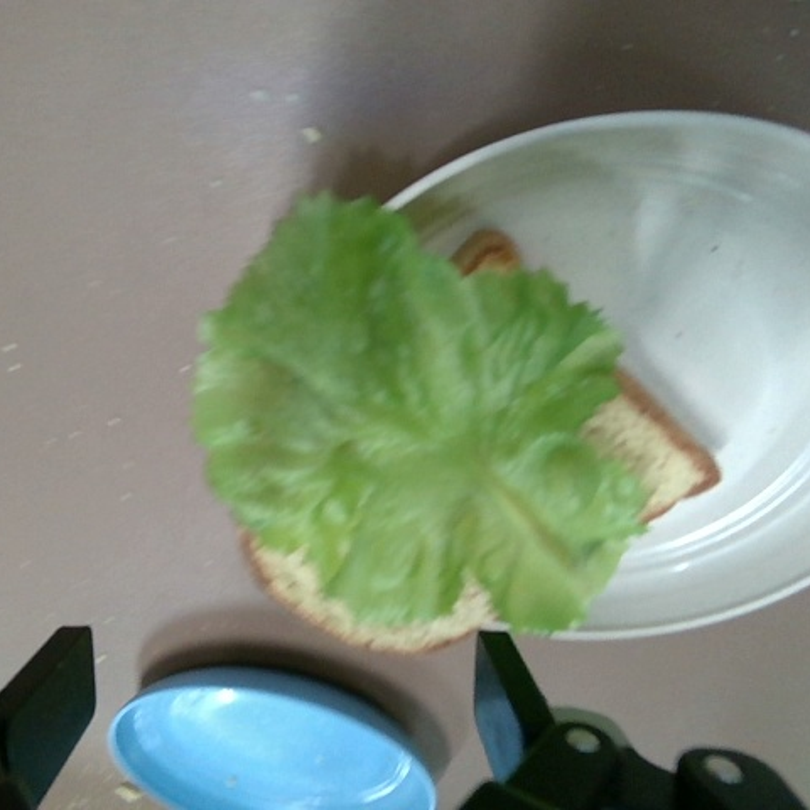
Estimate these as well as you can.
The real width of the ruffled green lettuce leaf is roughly 10cm.
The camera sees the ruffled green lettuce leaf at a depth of 13cm.
